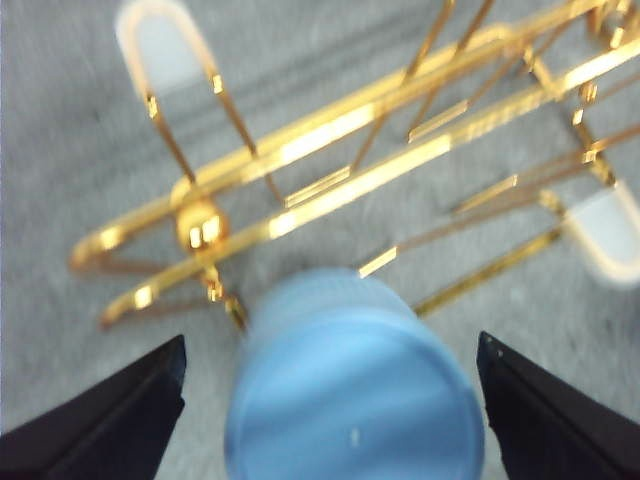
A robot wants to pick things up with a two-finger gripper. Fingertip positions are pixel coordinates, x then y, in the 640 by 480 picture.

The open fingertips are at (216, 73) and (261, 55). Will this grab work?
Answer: No

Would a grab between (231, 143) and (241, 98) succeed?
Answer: No

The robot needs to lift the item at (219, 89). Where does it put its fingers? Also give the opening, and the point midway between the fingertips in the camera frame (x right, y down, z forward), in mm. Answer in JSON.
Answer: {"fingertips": [[214, 132], [258, 109]], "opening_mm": 28, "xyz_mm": [-55, -67, 258]}

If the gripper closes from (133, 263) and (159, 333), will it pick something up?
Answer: Yes

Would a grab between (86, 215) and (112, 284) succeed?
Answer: No

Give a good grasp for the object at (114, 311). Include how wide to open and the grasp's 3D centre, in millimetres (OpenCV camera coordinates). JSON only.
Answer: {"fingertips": [[136, 268], [152, 332]], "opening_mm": 35, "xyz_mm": [-100, 32, 241]}

